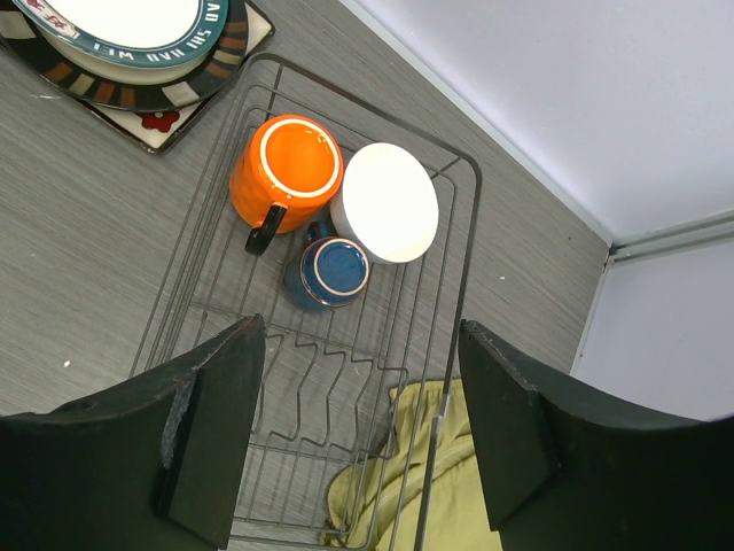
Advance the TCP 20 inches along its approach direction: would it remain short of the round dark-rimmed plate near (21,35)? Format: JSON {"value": false}
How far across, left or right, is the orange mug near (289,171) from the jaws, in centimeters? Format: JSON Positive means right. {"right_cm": -6.4}
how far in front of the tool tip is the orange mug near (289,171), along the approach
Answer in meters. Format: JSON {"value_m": 0.222}
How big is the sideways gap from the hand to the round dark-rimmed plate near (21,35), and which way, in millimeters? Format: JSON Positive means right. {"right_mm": -288}
